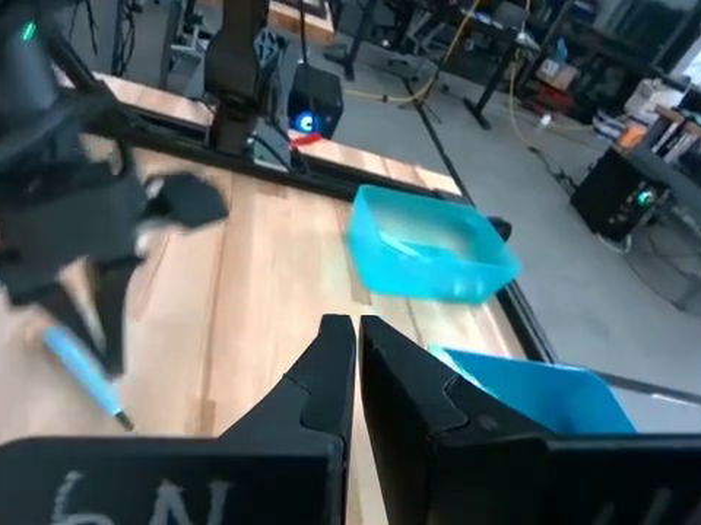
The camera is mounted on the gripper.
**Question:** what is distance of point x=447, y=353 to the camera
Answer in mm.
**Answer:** 389 millimeters

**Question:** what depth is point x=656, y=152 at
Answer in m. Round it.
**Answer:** 3.63 meters

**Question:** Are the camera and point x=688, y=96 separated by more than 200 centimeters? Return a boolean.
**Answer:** true

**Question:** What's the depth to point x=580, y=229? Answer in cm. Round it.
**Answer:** 331 centimeters

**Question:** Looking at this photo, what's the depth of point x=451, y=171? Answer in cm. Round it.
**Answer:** 330 centimeters

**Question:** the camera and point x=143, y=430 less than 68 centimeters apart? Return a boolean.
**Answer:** true

